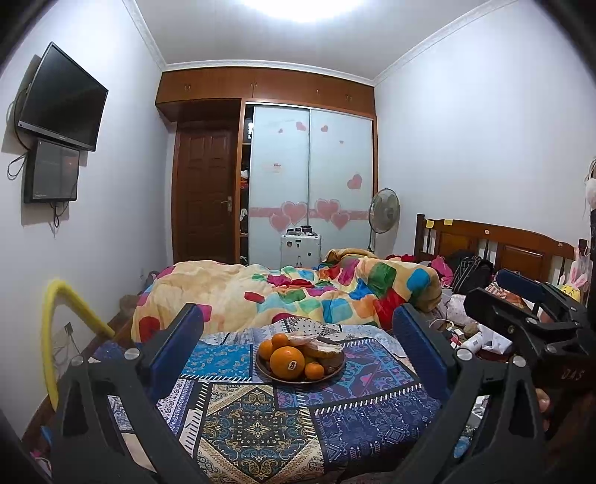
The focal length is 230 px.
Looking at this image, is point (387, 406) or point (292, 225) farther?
point (292, 225)

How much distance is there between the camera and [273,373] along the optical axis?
0.399m

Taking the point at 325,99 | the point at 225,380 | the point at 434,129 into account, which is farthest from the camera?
the point at 325,99

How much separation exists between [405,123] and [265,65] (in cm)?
163.3

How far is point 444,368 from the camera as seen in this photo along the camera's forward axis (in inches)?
2.56

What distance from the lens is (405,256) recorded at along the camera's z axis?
162.5 centimetres

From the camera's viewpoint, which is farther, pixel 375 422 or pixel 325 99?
pixel 325 99

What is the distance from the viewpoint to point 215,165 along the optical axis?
2672mm

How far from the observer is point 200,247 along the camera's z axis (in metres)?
2.759

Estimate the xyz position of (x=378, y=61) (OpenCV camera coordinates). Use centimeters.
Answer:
(86.0, -192.9, 179.7)

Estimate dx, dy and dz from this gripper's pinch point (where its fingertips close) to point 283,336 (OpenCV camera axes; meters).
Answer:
(-0.030, 0.155, 0.295)

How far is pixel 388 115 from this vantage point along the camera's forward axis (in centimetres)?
212.7

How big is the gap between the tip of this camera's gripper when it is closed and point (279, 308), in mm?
648

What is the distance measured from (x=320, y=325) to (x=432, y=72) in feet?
7.016

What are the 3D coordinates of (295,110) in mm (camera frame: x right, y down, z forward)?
(-33, -1425, 2224)

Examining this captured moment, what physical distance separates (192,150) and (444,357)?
10.310 feet

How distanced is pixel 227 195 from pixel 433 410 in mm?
2863

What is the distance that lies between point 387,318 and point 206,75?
2.764 metres

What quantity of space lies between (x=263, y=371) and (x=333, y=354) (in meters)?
0.141

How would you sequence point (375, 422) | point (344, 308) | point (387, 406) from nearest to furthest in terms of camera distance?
point (375, 422)
point (387, 406)
point (344, 308)

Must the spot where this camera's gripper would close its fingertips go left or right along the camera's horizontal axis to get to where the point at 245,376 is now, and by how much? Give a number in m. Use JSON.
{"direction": "left", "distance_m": 0.109}

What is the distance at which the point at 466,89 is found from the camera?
3.430 feet

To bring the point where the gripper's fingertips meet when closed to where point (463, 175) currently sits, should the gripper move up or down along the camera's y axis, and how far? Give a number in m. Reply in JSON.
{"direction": "up", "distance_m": 0.493}

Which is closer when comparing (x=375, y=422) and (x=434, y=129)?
(x=375, y=422)

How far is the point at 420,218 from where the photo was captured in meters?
1.750

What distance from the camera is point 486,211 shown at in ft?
3.607

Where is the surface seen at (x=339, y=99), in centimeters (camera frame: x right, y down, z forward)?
(46.4, -161.7, 226.2)
